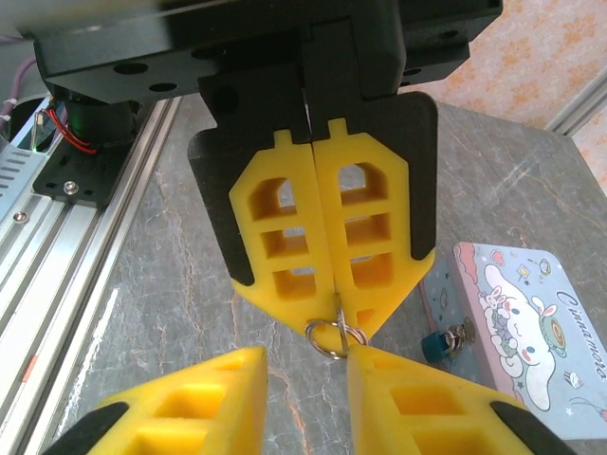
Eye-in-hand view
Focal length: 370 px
(1) Width of the tiny teal padlock located at column 437, row 345 please. (Unit: centimetres) Return JSON.
Solution: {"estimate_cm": 2.0}
(2) I want to know how far the aluminium rail located at column 66, row 219 is from the camera. (Unit: centimetres) Return JSON.
Solution: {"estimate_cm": 35.6}
(3) So how far away from us is the cartoon-print tin located at column 530, row 322 in this picture? (Unit: centimetres) Return JSON.
Solution: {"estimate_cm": 33.2}
